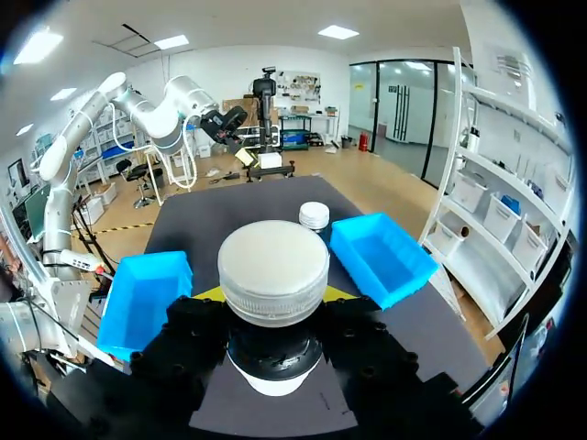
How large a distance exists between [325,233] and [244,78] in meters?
4.42

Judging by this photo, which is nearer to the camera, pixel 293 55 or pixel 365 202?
pixel 365 202

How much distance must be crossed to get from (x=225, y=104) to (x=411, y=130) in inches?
151.56

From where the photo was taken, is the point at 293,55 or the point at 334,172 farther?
the point at 293,55

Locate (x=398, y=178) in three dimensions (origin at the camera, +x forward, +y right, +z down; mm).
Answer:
(2846, 1975, -613)

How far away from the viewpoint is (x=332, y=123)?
4482 millimetres

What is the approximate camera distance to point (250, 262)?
0.07 meters

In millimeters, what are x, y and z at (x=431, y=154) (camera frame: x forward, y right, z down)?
(2530, 2601, -1046)

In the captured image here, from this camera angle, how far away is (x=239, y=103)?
354.9cm

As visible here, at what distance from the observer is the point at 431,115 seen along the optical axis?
89.80 inches

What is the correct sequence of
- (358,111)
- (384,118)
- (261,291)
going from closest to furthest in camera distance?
(261,291)
(384,118)
(358,111)

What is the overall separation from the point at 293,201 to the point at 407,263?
41.9cm

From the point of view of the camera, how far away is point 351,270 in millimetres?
384

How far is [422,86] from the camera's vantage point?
7.311 feet

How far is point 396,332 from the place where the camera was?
0.27 m

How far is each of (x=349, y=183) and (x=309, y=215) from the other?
8.363ft

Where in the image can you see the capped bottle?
(273, 271)

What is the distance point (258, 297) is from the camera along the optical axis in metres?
0.06
